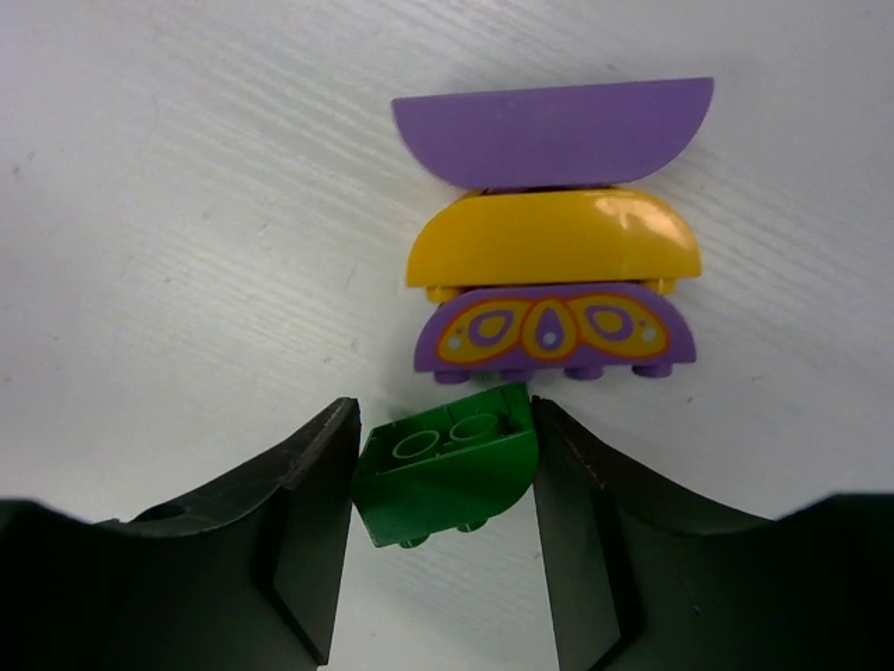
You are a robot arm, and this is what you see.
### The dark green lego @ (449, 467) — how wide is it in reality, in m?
Roughly 0.043 meters.

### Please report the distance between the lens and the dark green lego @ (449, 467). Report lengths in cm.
I'd estimate 12.2 centimeters.

